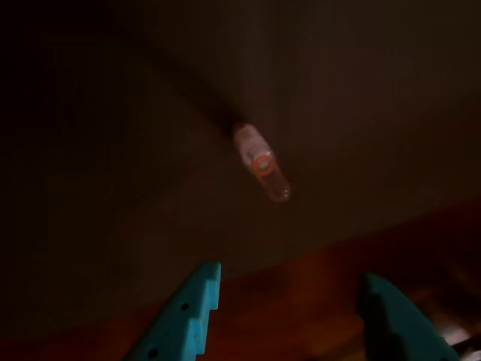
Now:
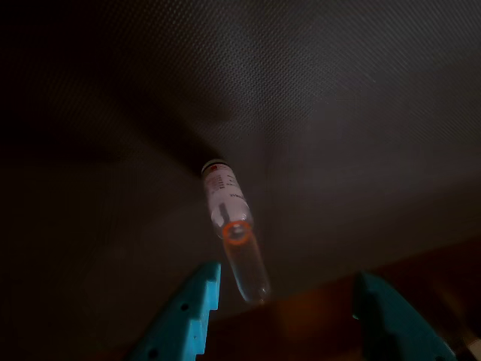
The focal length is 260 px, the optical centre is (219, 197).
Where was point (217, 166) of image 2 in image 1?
moved
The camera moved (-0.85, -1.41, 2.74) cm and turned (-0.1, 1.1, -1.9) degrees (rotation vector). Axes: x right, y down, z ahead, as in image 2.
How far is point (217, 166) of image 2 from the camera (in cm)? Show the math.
Same point in image 1: it moved, so can't triangulate
Estimated depth ≈ 13.7 cm
